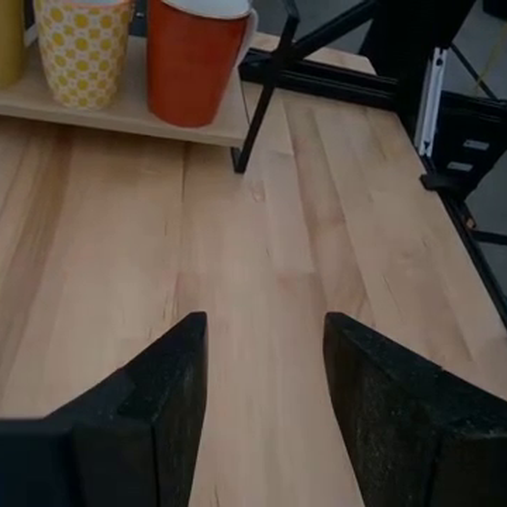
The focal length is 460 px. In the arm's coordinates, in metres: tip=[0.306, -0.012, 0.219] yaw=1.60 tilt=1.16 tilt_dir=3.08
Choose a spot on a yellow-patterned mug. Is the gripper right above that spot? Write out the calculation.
Yellow-patterned mug: pixel (83, 27)
Spot straight below the gripper: below the image
Error right in the image: about -0.129 m
Error up in the image: about 0.351 m
Image right, in the arm's axes = (cos(yaw), sin(yaw)) = (cos(1.60), sin(1.60)) = (-0.029, 1.000)
Image up, in the arm's axes = (-sin(yaw), cos(yaw)) = (-1.000, -0.029)
Move = error right * image right + error up * image up = -0.129 * (-0.029, 1.000) + 0.351 * (-1.000, -0.029) = (-0.347, -0.139) m
Goal = tip + move = (0.306, -0.012) + (-0.347, -0.139) = (-0.041, -0.151) m
Length of the move = sqrt((-0.347)^2 + (-0.139)^2) = 0.374 m
Lined up (within 0.02 m)? 0.374 >= 0.02, so no
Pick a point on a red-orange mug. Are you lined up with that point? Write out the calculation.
Red-orange mug: pixel (203, 30)
Spot straight below the gripper: below the image
Error right in the image: about -0.028 m
Error up in the image: about 0.347 m
Image right, in the arm's axes = (cos(yaw), sin(yaw)) = (cos(1.60), sin(1.60)) = (-0.029, 1.000)
Image up, in the arm's axes = (-sin(yaw), cos(yaw)) = (-1.000, -0.029)
Move = error right * image right + error up * image up = -0.028 * (-0.029, 1.000) + 0.347 * (-1.000, -0.029) = (-0.346, -0.038) m
Goal = tip + move = (0.306, -0.012) + (-0.346, -0.038) = (-0.040, -0.050) m
Length of the move = sqrt((-0.346)^2 + (-0.038)^2) = 0.348 m
Lined up (within 0.02 m)? 0.348 >= 0.02, so no
